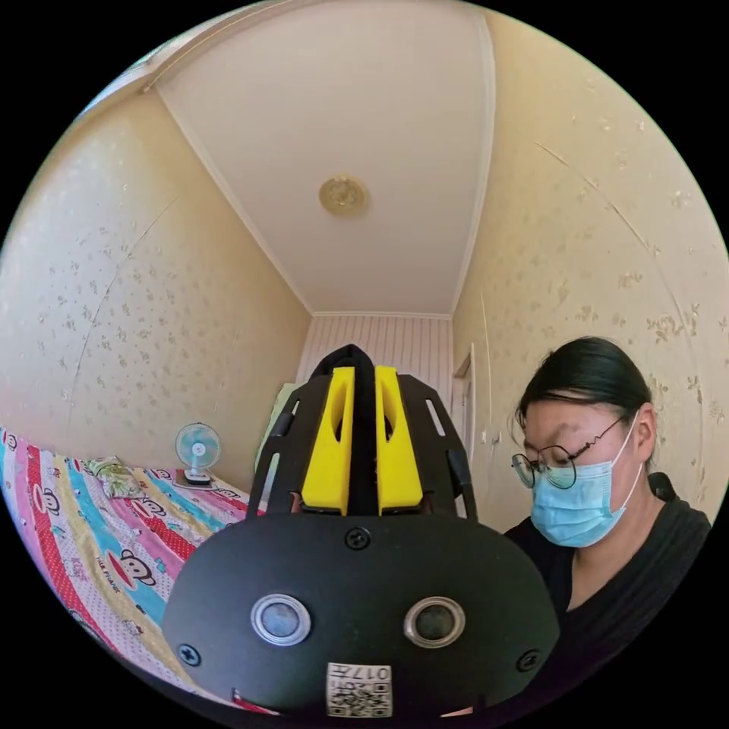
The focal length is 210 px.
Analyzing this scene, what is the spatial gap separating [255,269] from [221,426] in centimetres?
178.7

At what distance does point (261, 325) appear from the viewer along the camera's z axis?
2365mm

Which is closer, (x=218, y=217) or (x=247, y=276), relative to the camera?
(x=218, y=217)

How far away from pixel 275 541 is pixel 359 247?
2422mm

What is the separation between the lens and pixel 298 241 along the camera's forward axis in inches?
79.30

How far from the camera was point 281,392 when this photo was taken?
2.726 metres

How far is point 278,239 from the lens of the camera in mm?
2007

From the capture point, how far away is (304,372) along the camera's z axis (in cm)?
303.6

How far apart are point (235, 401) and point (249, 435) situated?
0.475 m

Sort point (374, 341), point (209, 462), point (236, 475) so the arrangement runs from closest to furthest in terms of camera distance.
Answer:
point (209, 462) < point (236, 475) < point (374, 341)

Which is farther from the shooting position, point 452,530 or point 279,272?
point 279,272

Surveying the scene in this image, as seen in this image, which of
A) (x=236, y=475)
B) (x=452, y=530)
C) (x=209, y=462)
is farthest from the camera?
(x=236, y=475)

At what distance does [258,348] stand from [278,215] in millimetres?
1502

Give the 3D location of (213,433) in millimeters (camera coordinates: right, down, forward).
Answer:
(-1294, 509, 1480)

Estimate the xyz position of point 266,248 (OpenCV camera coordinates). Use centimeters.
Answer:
(-120.6, -148.2, 213.6)

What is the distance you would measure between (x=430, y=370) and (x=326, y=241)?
2.013 meters

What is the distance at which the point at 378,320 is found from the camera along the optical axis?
3.090 m

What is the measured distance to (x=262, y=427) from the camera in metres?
2.467

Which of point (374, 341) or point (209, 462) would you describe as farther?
point (374, 341)

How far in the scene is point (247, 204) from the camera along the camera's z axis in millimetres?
1561

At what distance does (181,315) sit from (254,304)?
36.14 inches

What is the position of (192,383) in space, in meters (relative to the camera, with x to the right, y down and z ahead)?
(-1.611, 0.098, 1.584)

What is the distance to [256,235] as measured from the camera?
6.373 feet
